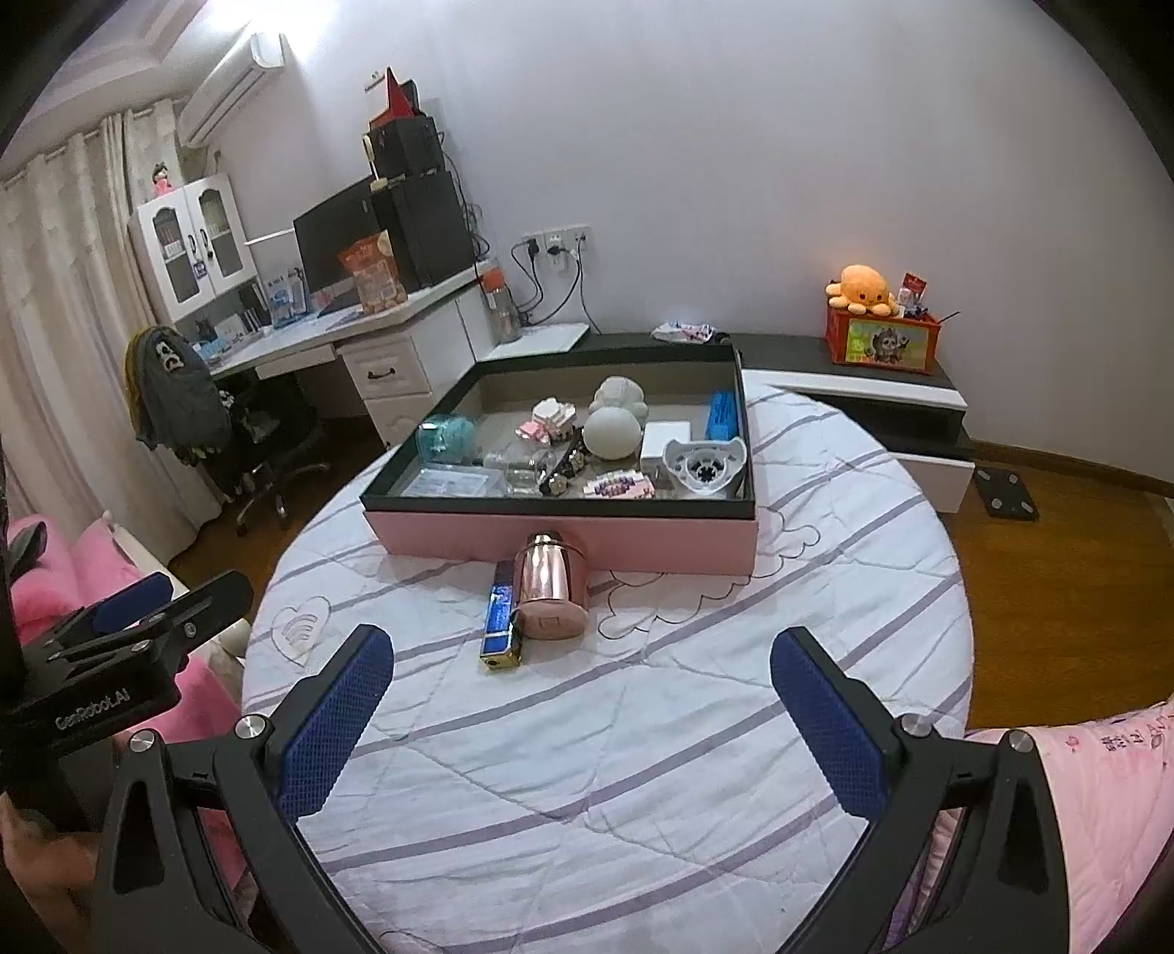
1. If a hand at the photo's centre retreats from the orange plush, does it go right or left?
left
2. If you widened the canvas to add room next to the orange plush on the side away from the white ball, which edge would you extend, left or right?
right
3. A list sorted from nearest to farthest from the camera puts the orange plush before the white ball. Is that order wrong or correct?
wrong
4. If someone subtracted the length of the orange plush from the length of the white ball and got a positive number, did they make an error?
yes
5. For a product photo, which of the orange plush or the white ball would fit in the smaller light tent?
the white ball
